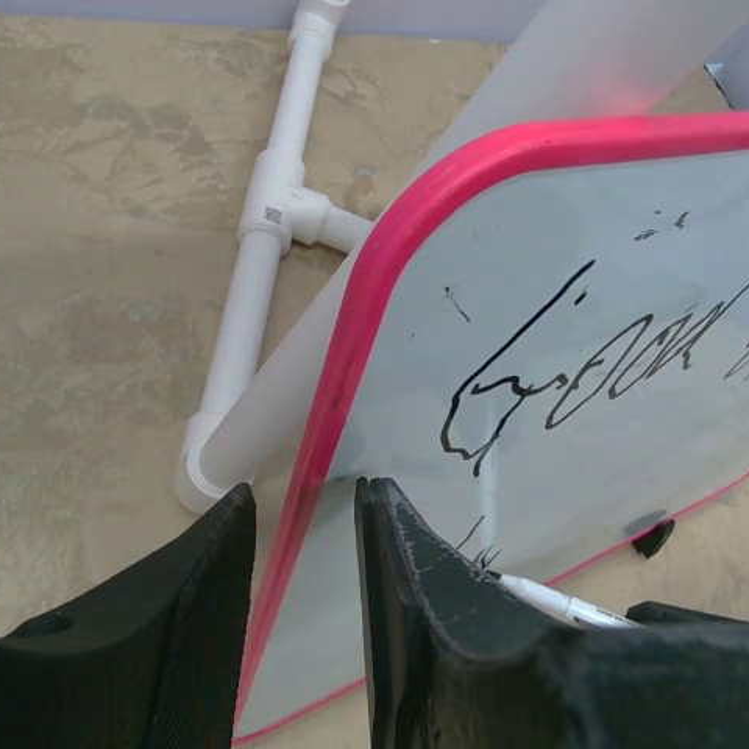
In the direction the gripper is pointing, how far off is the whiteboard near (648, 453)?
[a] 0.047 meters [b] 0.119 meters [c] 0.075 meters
[c] 0.075 meters
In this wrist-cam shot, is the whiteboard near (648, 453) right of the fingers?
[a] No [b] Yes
[b] Yes
